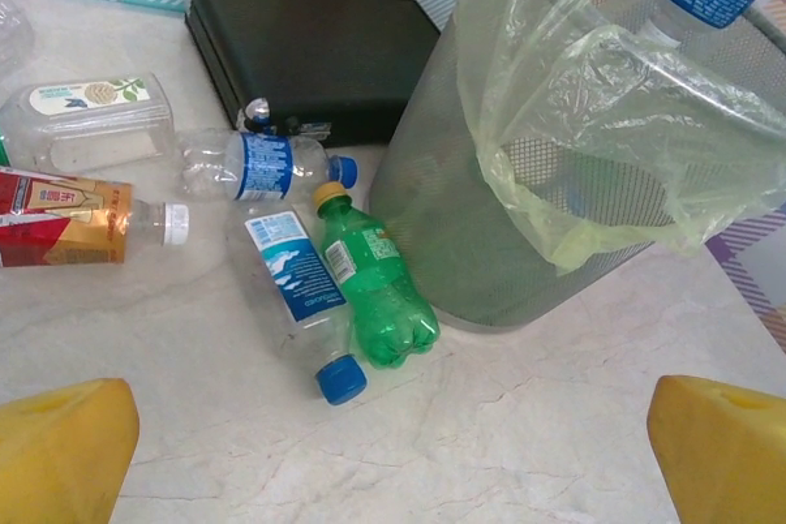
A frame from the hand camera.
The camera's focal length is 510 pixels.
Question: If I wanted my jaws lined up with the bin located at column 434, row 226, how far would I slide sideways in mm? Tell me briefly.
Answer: It's 36 mm to the right.

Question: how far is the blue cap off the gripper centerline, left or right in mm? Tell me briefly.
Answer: Approximately 31 mm to the left.

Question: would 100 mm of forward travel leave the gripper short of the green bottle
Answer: yes

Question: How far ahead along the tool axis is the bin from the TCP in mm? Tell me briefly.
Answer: 278 mm or so.

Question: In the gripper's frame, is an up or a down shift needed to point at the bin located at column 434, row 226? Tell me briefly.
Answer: Shift down.

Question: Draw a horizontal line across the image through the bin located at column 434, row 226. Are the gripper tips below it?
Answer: Yes.

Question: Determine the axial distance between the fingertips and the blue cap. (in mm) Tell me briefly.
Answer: Close to 189 mm.

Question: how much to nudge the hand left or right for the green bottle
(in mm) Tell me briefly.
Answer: Should be 9 mm to the left.

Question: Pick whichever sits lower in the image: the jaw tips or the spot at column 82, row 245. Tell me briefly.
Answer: The jaw tips are lower in the image.

